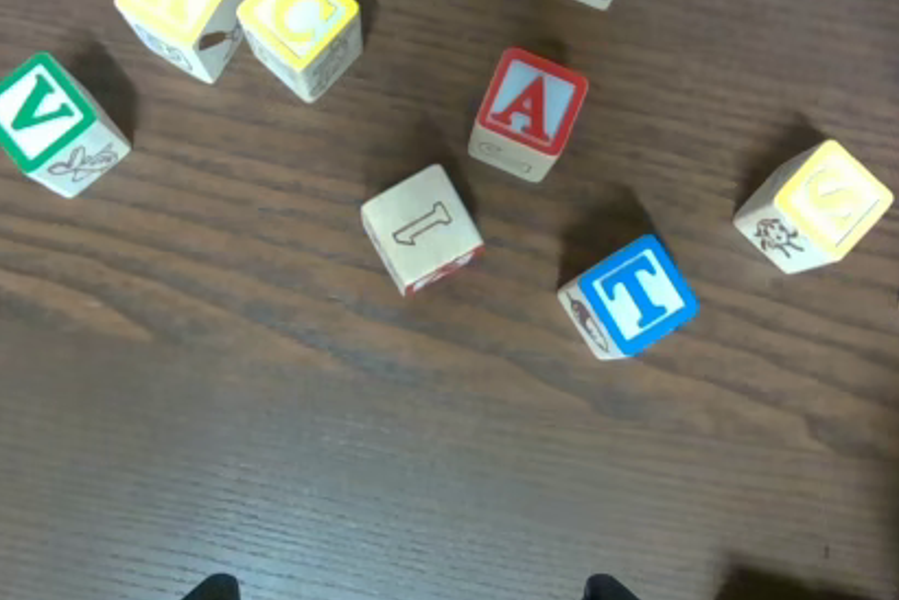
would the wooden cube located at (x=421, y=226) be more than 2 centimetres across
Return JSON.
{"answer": true}

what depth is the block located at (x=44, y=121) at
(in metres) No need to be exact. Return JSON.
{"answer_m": 0.23}

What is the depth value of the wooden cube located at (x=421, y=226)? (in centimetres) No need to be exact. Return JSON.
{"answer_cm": 23}

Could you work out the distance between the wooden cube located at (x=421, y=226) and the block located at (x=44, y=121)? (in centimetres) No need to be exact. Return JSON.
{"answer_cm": 13}

